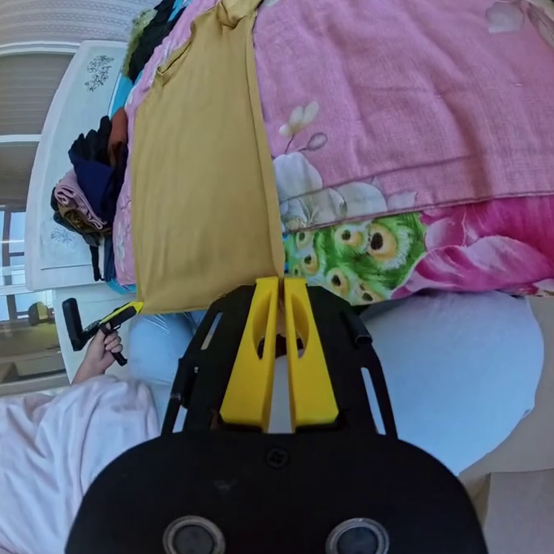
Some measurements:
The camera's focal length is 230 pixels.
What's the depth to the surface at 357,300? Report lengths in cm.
The camera is 17.1 centimeters from the surface at 357,300.
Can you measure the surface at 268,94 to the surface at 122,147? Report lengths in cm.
Roughly 69.1 centimeters in a straight line.
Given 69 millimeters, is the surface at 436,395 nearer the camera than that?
no
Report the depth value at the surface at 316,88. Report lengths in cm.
Somewhere near 14.4 centimeters.
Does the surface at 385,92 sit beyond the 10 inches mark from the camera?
no
